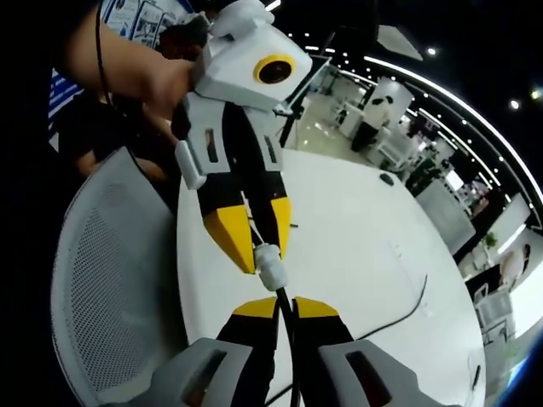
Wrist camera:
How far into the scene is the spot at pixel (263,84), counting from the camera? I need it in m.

Looks like 0.109 m.

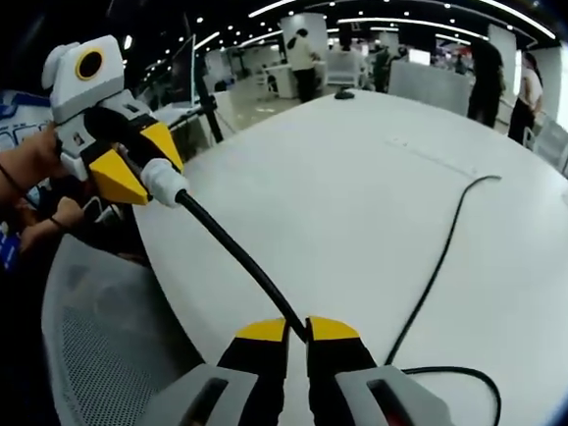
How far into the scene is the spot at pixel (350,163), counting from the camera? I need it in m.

Looks like 0.422 m.

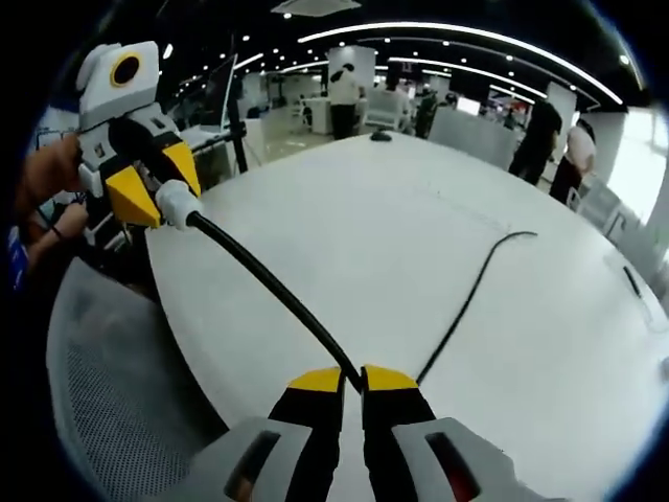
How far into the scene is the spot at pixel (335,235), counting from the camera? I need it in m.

Looks like 0.372 m.

